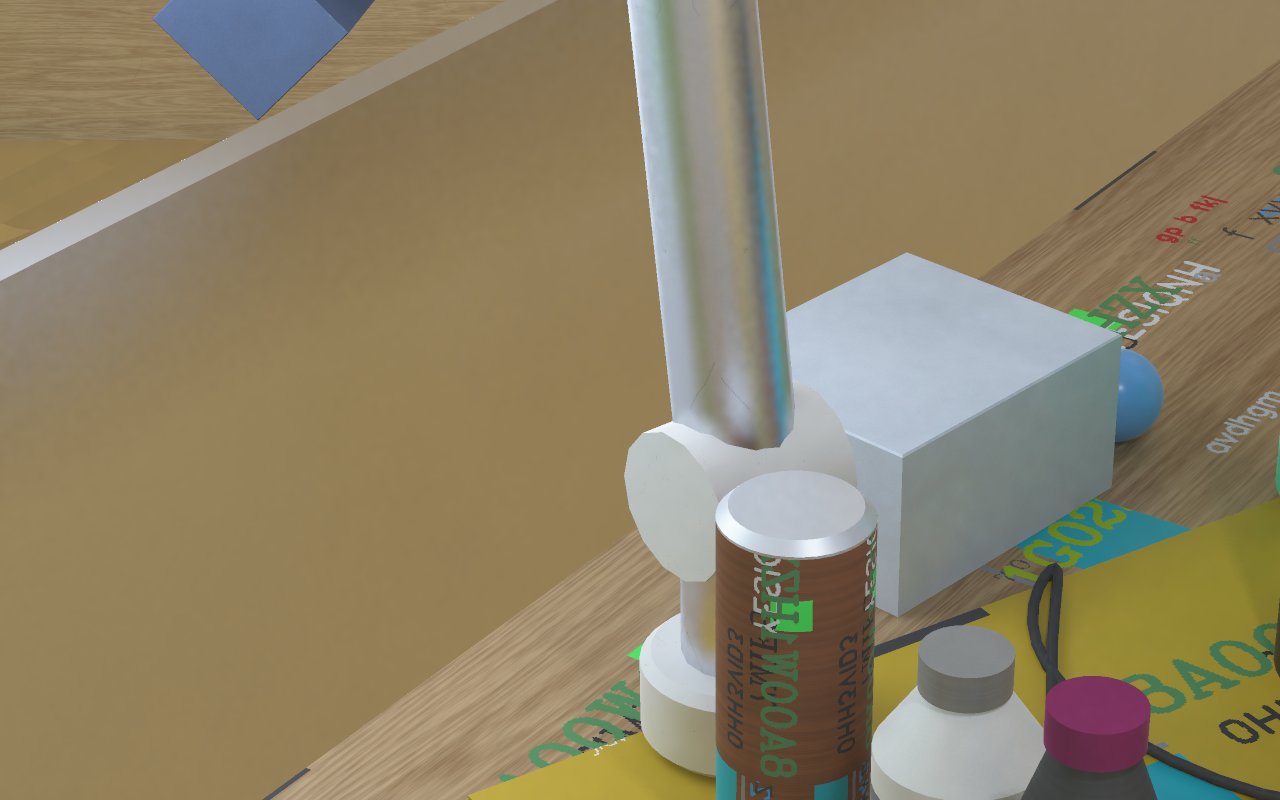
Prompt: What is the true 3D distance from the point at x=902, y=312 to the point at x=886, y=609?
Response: 0.14 m

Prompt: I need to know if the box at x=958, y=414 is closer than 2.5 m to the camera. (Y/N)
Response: Y

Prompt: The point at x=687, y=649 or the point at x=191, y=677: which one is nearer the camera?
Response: The point at x=687, y=649

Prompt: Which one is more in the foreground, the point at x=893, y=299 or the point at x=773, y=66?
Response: The point at x=893, y=299

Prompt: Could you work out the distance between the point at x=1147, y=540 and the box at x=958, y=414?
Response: 0.11 m

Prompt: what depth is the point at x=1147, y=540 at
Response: 1.25 m

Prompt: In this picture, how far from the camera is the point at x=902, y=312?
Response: 1.27 m

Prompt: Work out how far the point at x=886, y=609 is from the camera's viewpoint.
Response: 1.20 m

